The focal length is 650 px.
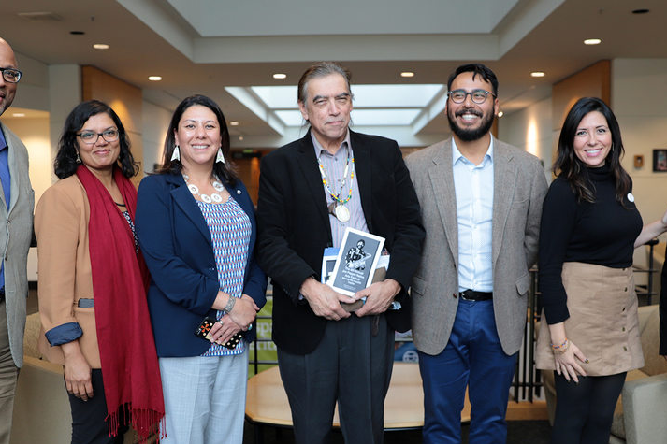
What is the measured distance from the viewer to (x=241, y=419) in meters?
2.50

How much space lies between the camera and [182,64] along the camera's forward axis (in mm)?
9735

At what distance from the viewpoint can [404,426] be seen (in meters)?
2.98

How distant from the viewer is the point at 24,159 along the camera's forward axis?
2451 millimetres

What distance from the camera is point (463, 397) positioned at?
105 inches

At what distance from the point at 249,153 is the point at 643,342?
23.8 metres

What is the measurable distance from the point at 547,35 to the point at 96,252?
709 cm

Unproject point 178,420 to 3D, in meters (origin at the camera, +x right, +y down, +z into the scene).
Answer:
(-0.57, 0.73, 2.35)

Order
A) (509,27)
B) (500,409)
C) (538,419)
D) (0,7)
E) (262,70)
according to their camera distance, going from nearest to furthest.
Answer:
(500,409)
(538,419)
(0,7)
(509,27)
(262,70)

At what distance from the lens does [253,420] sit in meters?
3.03

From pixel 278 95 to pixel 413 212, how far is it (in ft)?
49.7

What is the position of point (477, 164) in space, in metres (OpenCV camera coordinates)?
(0.59, -0.23, 2.64)

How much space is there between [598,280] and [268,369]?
2.09m

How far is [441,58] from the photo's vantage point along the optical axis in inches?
369

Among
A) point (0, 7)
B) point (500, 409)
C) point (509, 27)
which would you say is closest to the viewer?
point (500, 409)

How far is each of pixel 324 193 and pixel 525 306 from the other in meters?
0.96

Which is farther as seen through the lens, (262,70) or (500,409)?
(262,70)

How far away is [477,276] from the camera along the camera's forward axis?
262 cm

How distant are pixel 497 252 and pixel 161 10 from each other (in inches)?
259

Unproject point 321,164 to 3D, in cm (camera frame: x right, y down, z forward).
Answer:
(-5, -22, 251)

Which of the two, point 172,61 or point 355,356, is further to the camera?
point 172,61

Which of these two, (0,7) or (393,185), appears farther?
(0,7)

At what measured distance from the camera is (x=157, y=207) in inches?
89.9
